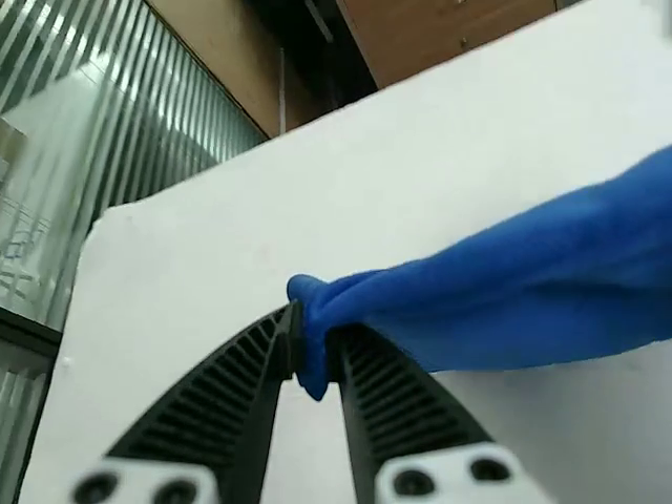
Input: Depth comparison between the spot at (476, 456) and the spot at (82, 38): which is farther?
[a] the spot at (82, 38)
[b] the spot at (476, 456)
Output: a
Input: Depth comparison between the spot at (391, 33) and the spot at (98, 377): which is farther?
[a] the spot at (98, 377)
[b] the spot at (391, 33)
Output: b
Input: Depth comparison between the spot at (233, 228) and the spot at (609, 58): which is farther?
[a] the spot at (233, 228)
[b] the spot at (609, 58)
Output: a
Input: Straight-line distance, the spot at (98, 377) to the spot at (609, 58)?
[a] 33.2 cm
[b] 60.5 cm
Output: b
